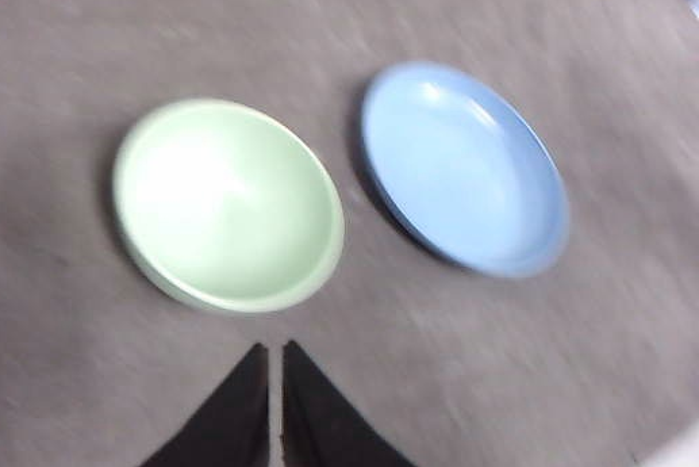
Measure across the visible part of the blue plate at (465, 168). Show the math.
Physical span ≈ 20.4 cm
Opposite edges: (367, 88), (557, 255)
Span in pixels = √((557 − 367)² + (255 − 88)²) = 253 px
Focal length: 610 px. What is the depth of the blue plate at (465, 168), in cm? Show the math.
Depth = focal length × physical span ÷ span in pixels = 610 × 20.4 ÷ 253 = 49.2 cm
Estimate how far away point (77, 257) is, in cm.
35.2
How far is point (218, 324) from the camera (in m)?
0.371
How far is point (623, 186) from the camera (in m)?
0.634
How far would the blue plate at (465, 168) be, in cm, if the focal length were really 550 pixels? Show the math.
Depth = focal length × physical span ÷ span in pixels = 550 × 20.4 ÷ 253 = 44.3 cm
